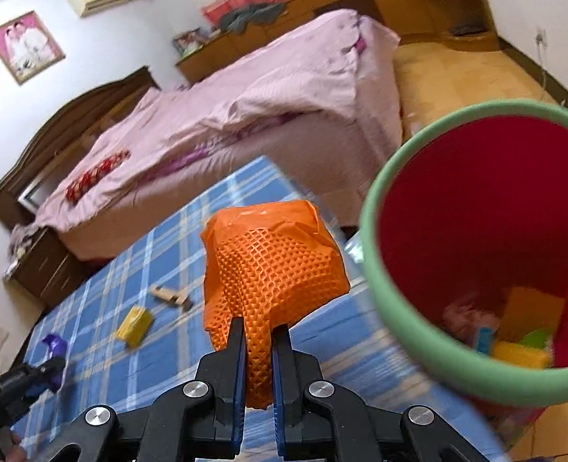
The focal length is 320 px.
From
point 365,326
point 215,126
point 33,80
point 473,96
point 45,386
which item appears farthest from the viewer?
point 33,80

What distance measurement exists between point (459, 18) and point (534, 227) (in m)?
2.501

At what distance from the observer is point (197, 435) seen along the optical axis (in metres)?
0.063

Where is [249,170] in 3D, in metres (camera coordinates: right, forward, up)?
(-0.050, 0.456, 0.088)

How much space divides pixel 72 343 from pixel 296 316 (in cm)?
41.0

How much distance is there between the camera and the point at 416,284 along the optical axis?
300 mm

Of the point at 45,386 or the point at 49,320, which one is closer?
the point at 45,386

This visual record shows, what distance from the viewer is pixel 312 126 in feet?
2.549

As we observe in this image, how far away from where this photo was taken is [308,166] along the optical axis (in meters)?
0.847

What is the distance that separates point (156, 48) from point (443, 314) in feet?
12.388

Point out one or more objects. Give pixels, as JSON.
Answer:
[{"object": "crumpled orange mesh wrapper", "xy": [269, 262]}]

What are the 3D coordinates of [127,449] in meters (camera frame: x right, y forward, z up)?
(-0.036, 0.056, -0.051)

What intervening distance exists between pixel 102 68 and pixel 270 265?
319.4 centimetres

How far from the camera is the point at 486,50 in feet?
5.500

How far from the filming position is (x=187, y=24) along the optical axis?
3.126 metres

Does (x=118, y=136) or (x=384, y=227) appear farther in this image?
(x=118, y=136)

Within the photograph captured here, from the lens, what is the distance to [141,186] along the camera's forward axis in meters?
1.150

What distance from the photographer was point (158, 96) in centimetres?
262.0
